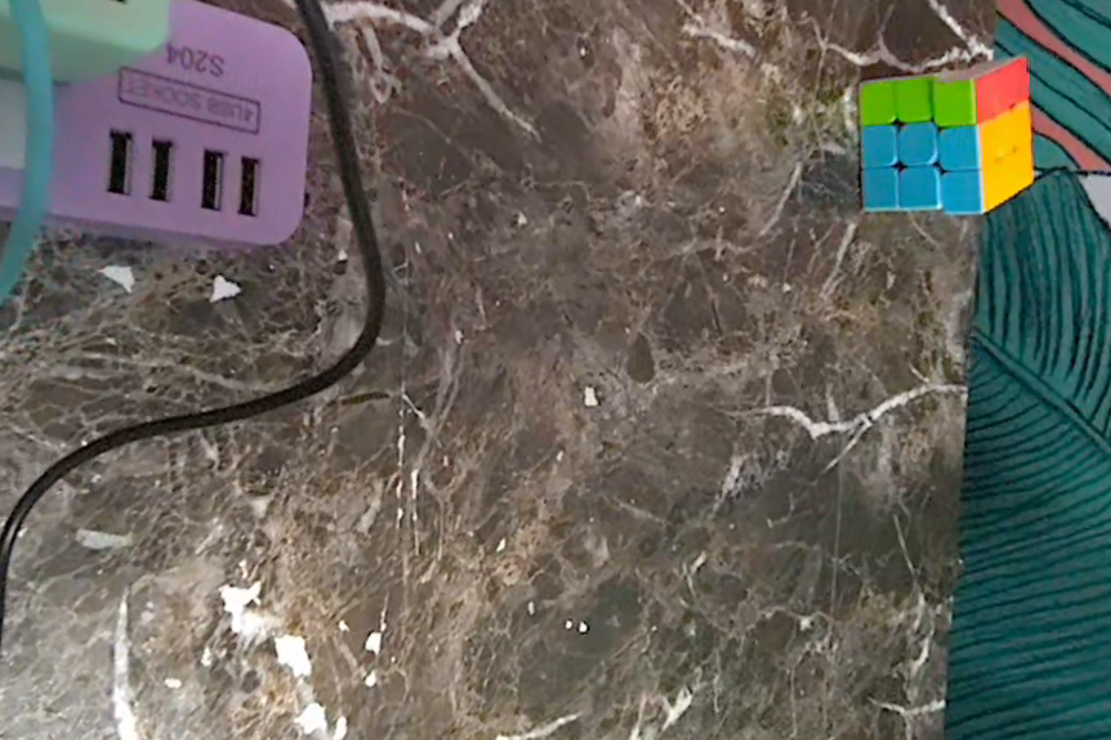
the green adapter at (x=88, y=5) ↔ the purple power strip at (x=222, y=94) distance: 2.6in
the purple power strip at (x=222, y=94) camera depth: 9.2in
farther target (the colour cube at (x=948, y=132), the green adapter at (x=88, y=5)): the colour cube
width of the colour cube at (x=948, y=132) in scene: 2.9in
